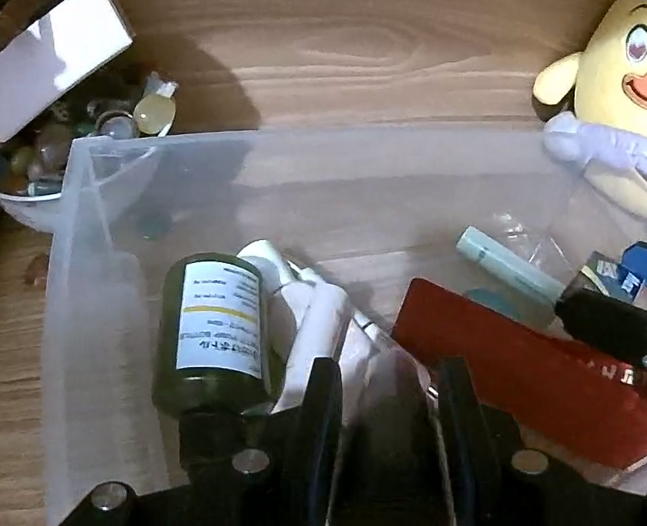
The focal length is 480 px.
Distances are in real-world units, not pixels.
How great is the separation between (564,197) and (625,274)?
98 mm

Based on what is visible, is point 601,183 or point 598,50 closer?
point 601,183

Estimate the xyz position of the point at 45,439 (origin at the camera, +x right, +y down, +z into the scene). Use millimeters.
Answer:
(-63, 38, 87)

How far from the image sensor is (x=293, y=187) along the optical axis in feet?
0.64

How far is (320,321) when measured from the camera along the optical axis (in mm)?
181

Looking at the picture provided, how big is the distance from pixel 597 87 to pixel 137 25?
0.30 m

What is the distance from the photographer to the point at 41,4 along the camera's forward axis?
5.71 inches

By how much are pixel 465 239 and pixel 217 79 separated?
0.17 metres

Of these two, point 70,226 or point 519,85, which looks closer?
point 70,226

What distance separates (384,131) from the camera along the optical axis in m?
0.18

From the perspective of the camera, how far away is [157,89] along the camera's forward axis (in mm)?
210

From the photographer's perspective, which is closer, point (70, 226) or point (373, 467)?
point (373, 467)

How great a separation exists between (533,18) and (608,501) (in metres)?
0.34

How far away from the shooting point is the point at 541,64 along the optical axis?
1.084 feet

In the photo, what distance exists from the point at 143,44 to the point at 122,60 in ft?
0.09

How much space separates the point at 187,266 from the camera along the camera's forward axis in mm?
165

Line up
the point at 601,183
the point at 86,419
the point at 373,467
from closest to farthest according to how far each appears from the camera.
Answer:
the point at 373,467 < the point at 86,419 < the point at 601,183

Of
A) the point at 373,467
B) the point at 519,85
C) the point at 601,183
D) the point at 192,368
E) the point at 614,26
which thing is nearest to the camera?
the point at 373,467

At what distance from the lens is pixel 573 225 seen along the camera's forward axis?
0.25 meters

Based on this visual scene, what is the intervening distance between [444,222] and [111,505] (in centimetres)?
21.0

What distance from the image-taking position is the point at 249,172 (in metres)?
0.18

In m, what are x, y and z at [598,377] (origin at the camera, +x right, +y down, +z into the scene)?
(0.094, 0.041, 0.141)

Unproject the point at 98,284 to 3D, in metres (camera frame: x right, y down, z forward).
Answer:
(-0.078, 0.007, 0.150)
